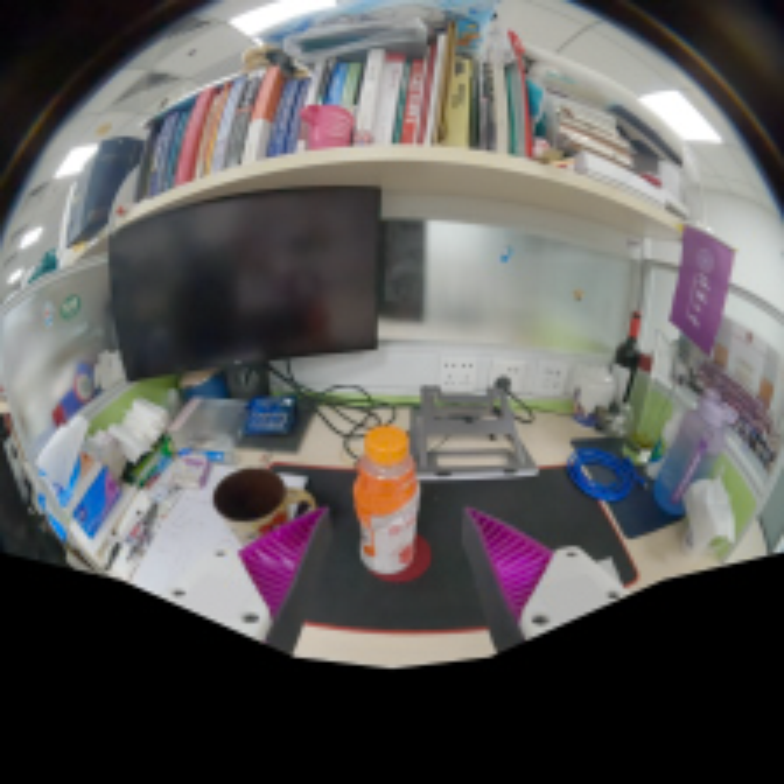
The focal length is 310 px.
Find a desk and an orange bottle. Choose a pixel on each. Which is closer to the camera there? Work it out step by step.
Desk: pixel (526, 449), depth ≈ 54.5 cm
Orange bottle: pixel (386, 502), depth ≈ 25.6 cm
Depths: 25.6 < 54.5
Answer: orange bottle
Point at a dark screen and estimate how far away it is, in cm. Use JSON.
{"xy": [243, 278], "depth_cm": 47.2}
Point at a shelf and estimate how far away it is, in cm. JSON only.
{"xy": [386, 169], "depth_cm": 34.7}
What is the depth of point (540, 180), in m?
0.304
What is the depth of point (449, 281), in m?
0.607
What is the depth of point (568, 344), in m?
0.648
